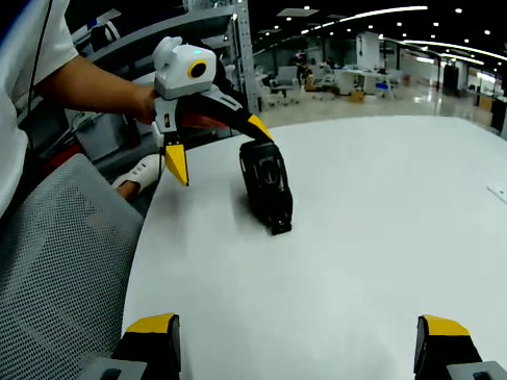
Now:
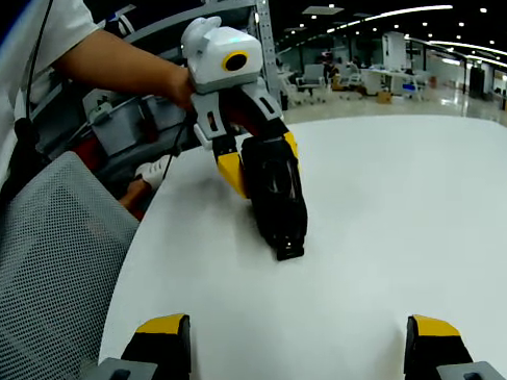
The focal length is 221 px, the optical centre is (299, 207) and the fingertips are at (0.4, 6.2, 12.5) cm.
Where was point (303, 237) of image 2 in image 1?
[290, 216]
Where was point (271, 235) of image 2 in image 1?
[265, 217]
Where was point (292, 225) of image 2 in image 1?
[281, 207]
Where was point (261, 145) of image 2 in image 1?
[257, 148]
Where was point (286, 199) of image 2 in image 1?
[277, 188]
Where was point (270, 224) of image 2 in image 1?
[264, 208]
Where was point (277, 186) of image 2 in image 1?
[271, 179]
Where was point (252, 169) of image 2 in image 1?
[250, 166]
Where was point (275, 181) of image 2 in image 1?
[270, 175]
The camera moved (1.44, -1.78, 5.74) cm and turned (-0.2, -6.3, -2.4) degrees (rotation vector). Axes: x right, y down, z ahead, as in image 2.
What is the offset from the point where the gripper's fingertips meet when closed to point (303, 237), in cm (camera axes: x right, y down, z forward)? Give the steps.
Same point in image 1: (290, 216)
Lens distortion: small
Without the rotation = (290, 216) rotated by (0.2, 6.3, 2.4) degrees = (314, 215)
Disparity in y = 215 - 237 = -22 px
Pixels from centre = 215 - 207 = 8 px
Depth = (focal length * move down - pixels from centre * move ahead) / disparity = (221 * (-1.78) - 8 * 5.74) / (-22) = (-393.38 - 45.92) / (-22) = -439.3 / (-22) = 20.0 cm
Right of the camera = (x - centre x) * depth / focal length = (303 - 299) * 20.0 / 221 = 0.4 cm
Down from the camera = (y - centre y) * depth / focal length = (237 - 207) * 20.0 / 221 = 2.7 cm
Offset = (right, down, depth) - fingertips = (0.4, 2.7, 20.0) - (0.4, 6.2, 12.5) = (0.0, -3.5, 7.5) cm
Is that point where the fingertips would close? no
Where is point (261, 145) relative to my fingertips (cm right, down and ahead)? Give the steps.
Same point in image 1: (257, 148)
Lens distortion: small
Without the rotation = (257, 148) rotated by (0.2, 6.3, 2.4) degrees = (284, 147)
Disparity in x = 284 - 261 = 23 px
Pixels from centre = 284 - 299 = -15 px
Depth = (focal length * move right - pixels from centre * move ahead) / disparity = (221 * 1.44 - (-15) * 5.74) / 23 = (318.24 - (-86.1)) / 23 = 404.34 / 23 = 17.6 cm
Right of the camera: about -3.1 cm
Down from the camera: about -5.2 cm
Offset = (right, down, depth) - fingertips = (-3.1, -5.2, 17.6) - (0.4, 6.2, 12.5) = (-3.5, -11.4, 5.1) cm
Is that point where the fingertips would close? no
